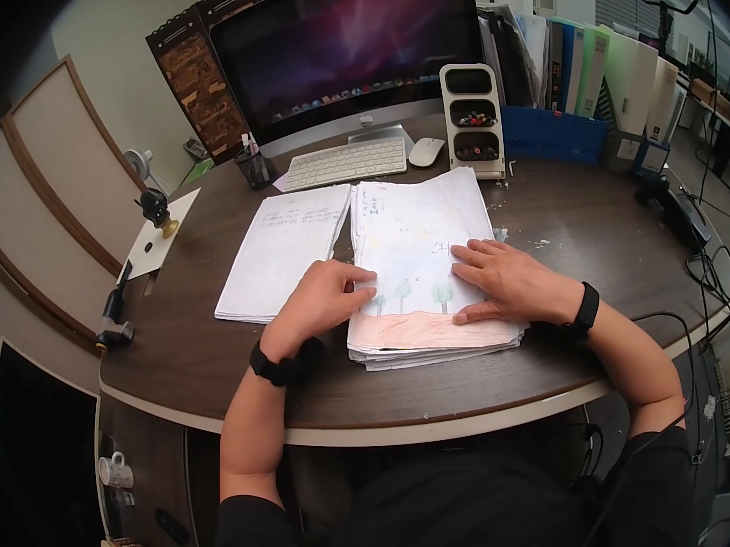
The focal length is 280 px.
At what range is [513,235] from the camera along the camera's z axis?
39.7cm

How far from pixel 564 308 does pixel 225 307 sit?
19.46 inches

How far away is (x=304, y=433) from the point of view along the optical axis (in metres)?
0.314

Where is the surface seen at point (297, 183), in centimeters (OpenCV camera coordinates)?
(-15.2, -20.0, 59.4)

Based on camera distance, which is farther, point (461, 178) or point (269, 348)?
point (461, 178)

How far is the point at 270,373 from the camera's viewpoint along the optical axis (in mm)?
270

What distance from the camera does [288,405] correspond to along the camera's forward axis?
0.335 meters

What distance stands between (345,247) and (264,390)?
0.273m

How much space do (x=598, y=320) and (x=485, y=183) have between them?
1.139 ft

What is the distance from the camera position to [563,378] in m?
0.265

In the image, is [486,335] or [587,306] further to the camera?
[486,335]

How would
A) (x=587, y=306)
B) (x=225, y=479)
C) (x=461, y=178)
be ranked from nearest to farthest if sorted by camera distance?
(x=587, y=306) → (x=225, y=479) → (x=461, y=178)

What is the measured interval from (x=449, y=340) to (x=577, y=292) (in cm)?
15.9

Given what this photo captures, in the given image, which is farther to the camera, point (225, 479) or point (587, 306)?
point (225, 479)

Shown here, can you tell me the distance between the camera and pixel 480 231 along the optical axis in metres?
0.380

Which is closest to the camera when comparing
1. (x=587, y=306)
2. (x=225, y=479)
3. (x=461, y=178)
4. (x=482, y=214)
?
(x=587, y=306)

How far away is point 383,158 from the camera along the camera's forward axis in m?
0.561

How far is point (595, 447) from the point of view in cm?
27.7

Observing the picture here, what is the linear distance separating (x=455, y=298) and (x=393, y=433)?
0.614 feet

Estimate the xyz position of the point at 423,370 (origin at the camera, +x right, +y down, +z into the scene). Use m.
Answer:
(0.070, 0.119, 0.320)

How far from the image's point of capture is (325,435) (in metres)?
0.309

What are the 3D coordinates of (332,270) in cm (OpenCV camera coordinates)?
(-3.5, -0.4, 30.5)

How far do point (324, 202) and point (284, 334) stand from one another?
330mm
